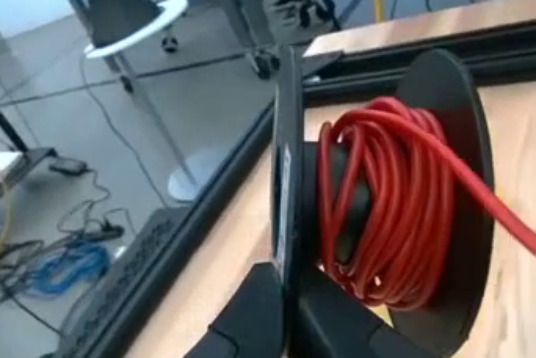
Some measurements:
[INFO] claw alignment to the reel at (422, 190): Right 2.9 centimetres, up 2.0 centimetres.
